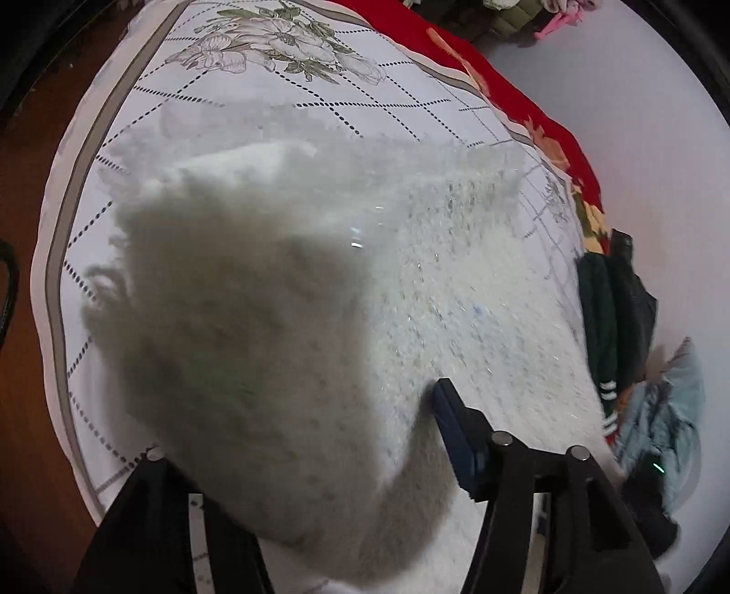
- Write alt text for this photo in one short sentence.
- A black gripper reaches over a fuzzy white cloth on a patterned sheet.
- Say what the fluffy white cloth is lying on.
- a white floral sheet with dotted lines
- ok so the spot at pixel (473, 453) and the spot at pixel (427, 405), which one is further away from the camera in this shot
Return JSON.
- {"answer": "spot at pixel (427, 405)"}
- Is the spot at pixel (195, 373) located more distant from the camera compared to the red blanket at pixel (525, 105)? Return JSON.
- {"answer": false}
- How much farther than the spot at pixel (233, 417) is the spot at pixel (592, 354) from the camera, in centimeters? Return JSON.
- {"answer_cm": 28.1}
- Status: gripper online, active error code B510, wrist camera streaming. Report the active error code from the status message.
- B510
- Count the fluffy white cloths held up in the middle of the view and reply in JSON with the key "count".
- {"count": 1}
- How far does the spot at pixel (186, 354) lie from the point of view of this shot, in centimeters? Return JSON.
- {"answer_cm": 7.8}
